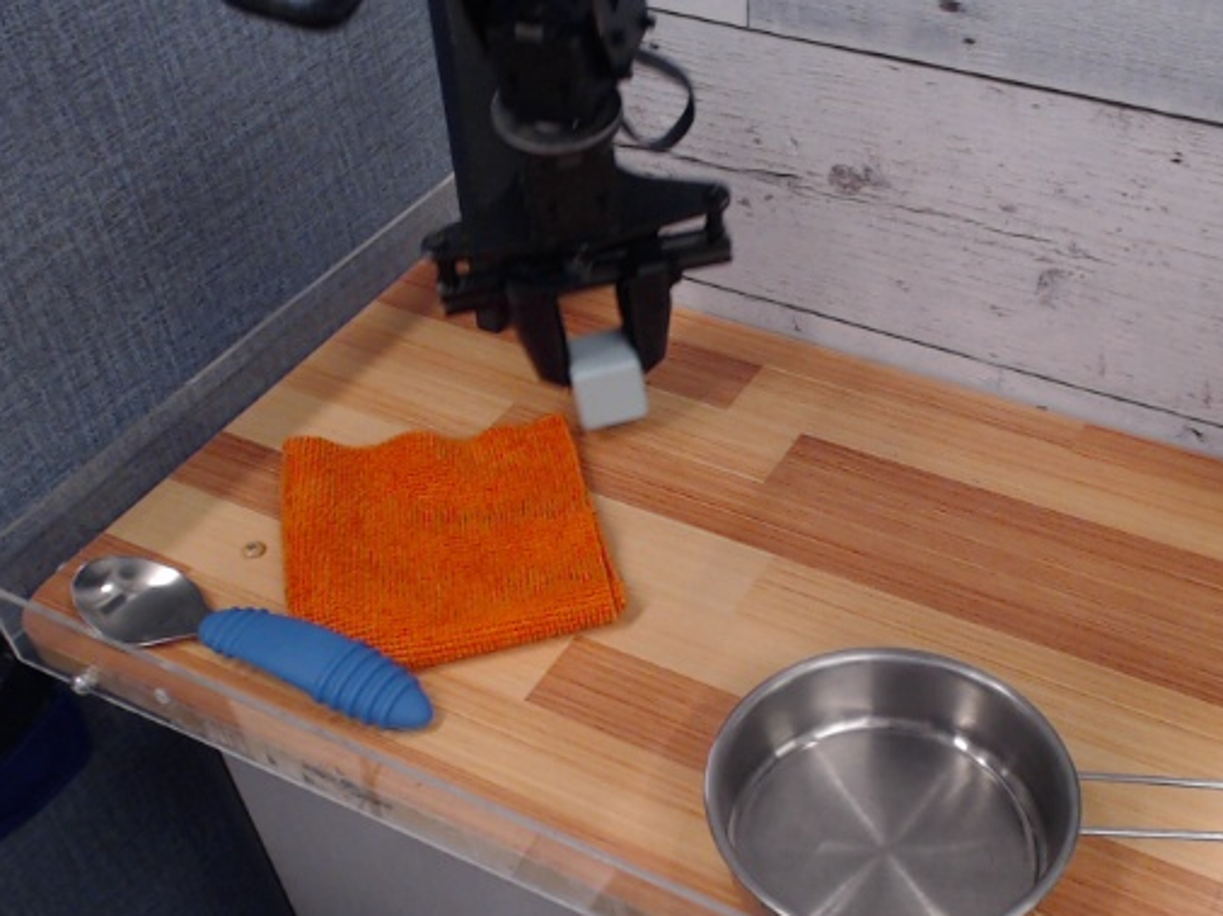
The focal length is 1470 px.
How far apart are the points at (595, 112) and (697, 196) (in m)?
0.060
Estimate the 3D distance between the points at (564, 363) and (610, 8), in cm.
14.2
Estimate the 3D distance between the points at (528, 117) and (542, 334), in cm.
8.5
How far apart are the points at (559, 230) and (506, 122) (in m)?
0.041
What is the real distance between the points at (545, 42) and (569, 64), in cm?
0.9
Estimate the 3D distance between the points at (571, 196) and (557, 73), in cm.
4.7
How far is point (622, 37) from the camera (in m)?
0.429
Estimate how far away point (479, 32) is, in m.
0.429
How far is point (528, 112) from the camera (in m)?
0.443
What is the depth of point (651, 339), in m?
0.525
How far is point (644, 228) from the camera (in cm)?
48.7
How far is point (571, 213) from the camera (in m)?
0.473
